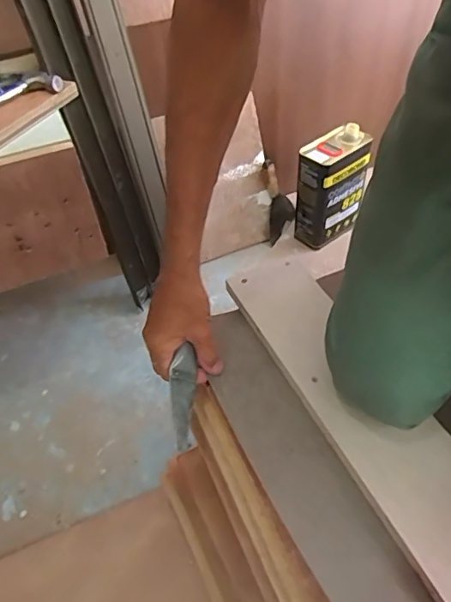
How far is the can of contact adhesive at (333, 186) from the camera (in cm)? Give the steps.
Edge pixels: (337, 127), (329, 243)
Physical span ≈ 27.7 cm
Span in the image = √((337 − 329)² + (243 − 127)²) = 116 px
Focal length ≈ 480 px
Depth = focal length × physical span ÷ span in the image = 480 × 27.7 ÷ 116 = 114.6 cm
